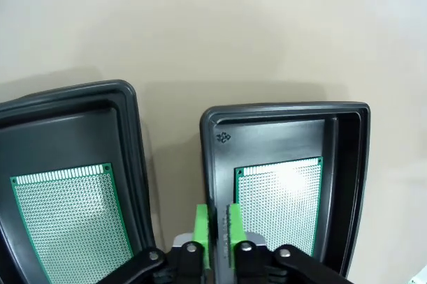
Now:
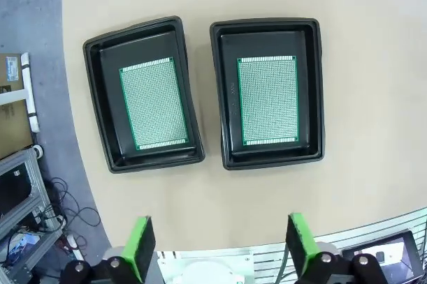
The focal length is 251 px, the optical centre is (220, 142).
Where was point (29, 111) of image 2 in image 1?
out of view
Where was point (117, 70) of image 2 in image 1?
[7, 179]
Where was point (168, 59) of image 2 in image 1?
[100, 168]
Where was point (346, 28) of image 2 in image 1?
[379, 110]
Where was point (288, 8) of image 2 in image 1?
[317, 77]
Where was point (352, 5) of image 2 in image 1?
[385, 76]
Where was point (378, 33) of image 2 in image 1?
[405, 113]
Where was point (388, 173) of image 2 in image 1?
[389, 268]
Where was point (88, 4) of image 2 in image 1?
out of view
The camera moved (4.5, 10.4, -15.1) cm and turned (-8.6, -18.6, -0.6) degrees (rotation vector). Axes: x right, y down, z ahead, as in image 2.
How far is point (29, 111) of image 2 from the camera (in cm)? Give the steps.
In image 1: out of view, so can't triangulate
Depth by eye ≈ 120.6 cm
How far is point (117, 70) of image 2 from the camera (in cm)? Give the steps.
In image 1: (7, 179)
Lens distortion: too large to triangulate
Depth by eye ≈ 32.4 cm
